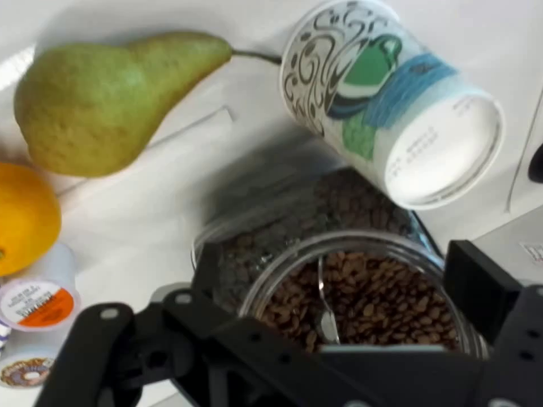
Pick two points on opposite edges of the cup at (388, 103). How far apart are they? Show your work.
Physical size ≈ 13.4 cm
Edges: (297, 24), (477, 181)
Apparent size = √((477 - 297)² + (181 - 24)²) = 239 px
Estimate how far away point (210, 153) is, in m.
0.284
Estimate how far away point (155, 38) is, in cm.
21.1
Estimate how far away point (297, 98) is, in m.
0.248
